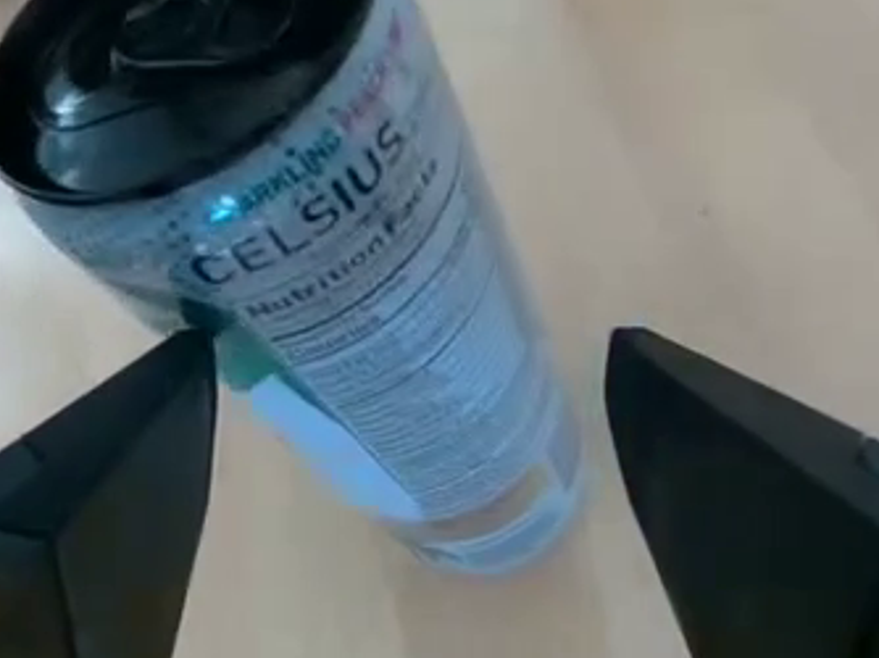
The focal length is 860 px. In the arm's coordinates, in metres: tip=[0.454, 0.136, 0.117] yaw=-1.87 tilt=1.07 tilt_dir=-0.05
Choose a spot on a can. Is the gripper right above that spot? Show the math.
Can: pixel (288, 248)
Where the gripper would land: (590, 591)
Error right in the image ≈ -0.007 m
Error up in the image ≈ 0.004 m
Image right, in the arm's axes = (cos(yaw), sin(yaw)) = (cos(-1.87), sin(-1.87)) = (-0.295, -0.956)
Image up, in the arm's axes = (-sin(yaw), cos(yaw)) = (0.956, -0.295)
Move = error right × image right + error up × image up = -0.007 × (-0.295, -0.956) + 0.004 × (0.956, -0.295) = (0.006, 0.006) m
Goal = tip + move = (0.454, 0.136) + (0.006, 0.006) = (0.460, 0.142) m
Length of the move = √(0.006² + 0.006²) = 0.008 m
Lined up (within 0.02 m)? 0.008 < 0.02, so yes
